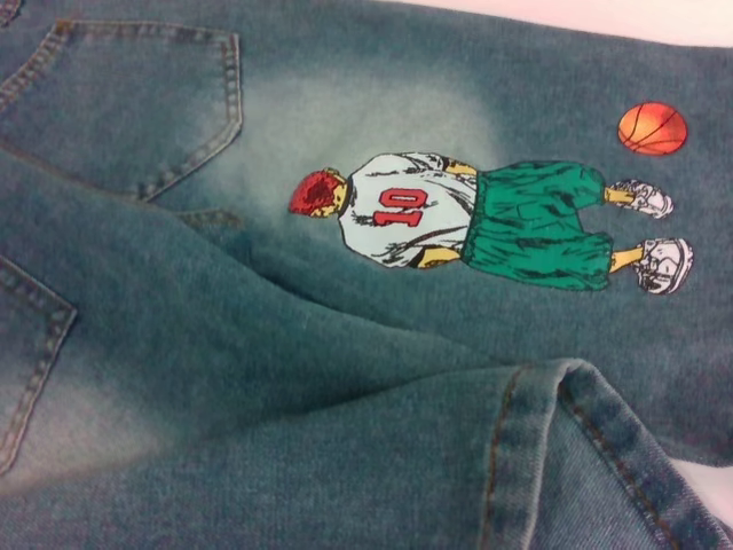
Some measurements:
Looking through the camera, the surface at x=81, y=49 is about 360 millimeters away.
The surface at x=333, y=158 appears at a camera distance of 303 millimeters.
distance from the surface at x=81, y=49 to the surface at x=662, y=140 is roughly 284 millimeters
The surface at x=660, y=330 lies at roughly 241 millimeters from the camera.
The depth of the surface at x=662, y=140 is 280 millimeters.
